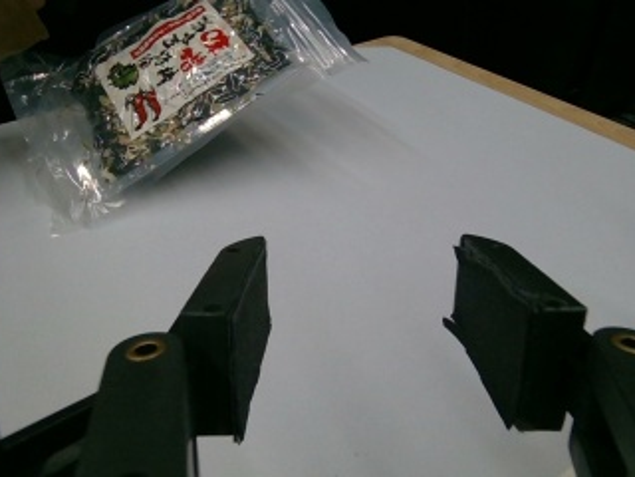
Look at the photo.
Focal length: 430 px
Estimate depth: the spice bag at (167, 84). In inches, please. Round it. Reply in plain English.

Along the camera's viewing axis, the spice bag at (167, 84) is 13 inches out.

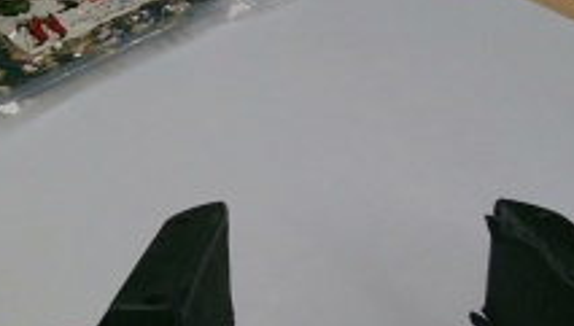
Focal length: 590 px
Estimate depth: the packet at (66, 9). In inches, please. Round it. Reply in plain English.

Along the camera's viewing axis, the packet at (66, 9) is 17 inches out.

